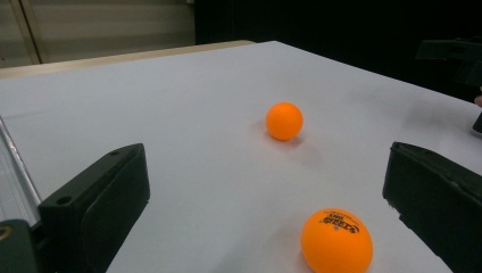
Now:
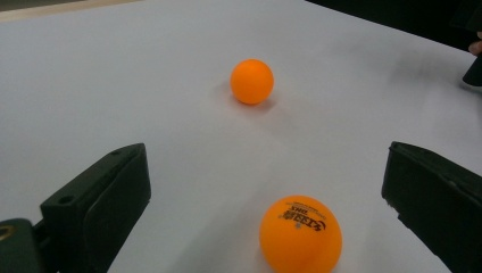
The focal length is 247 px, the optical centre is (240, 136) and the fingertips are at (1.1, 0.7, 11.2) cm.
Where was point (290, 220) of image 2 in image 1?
[329, 224]
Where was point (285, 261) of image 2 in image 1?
[326, 258]
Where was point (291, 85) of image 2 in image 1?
[316, 126]
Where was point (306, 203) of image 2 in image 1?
[341, 212]
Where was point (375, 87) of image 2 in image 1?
[392, 130]
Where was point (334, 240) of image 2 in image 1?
[367, 242]
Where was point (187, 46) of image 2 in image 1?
[225, 90]
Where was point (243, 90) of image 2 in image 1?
[277, 127]
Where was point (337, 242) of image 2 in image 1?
[369, 246]
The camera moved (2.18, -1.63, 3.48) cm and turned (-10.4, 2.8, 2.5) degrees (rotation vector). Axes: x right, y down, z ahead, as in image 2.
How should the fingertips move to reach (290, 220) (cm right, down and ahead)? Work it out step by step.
Same point in image 1: (329, 224)
Lens distortion: small
Without the rotation = (329, 224) rotated by (10.4, -2.8, -2.5) degrees = (315, 172)
Disparity in y = 172 - 220 = -48 px
Pixels from centre = 172 - 136 = 36 px
Depth = (focal length * move down - pixels from centre * move ahead) / disparity = (247 * (-1.63) - 36 * 3.48) / (-48) = (-402.61 - 125.28) / (-48) = -527.89 / (-48) = 11.0 cm
Right of the camera = (x - centre x) * depth / focal length = (290 - 240) * 11.0 / 247 = 2.2 cm
Down from the camera = (y - centre y) * depth / focal length = (220 - 136) * 11.0 / 247 = 3.7 cm
Offset = (right, down, depth) - fingertips = (2.2, 3.7, 11.0) - (1.1, 0.7, 11.2) = (1.1, 3.0, -0.2) cm
Is that point where the fingertips would close? no
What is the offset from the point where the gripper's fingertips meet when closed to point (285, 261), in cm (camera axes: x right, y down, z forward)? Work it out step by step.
Same point in image 1: (326, 258)
Lens distortion: small
Without the rotation = (326, 258) rotated by (10.4, -2.8, -2.5) degrees = (311, 202)
Disparity in y = 202 - 261 = -59 px
Pixels from centre = 202 - 136 = 66 px
Depth = (focal length * move down - pixels from centre * move ahead) / disparity = (247 * (-1.63) - 66 * 3.48) / (-59) = (-402.61 - 229.68) / (-59) = -632.29 / (-59) = 10.7 cm
Right of the camera = (x - centre x) * depth / focal length = (285 - 240) * 10.7 / 247 = 1.9 cm
Down from the camera = (y - centre y) * depth / focal length = (261 - 136) * 10.7 / 247 = 5.4 cm
Offset = (right, down, depth) - fingertips = (1.9, 5.4, 10.7) - (1.1, 0.7, 11.2) = (0.8, 4.7, -0.5) cm
Is that point where the fingertips would close? no
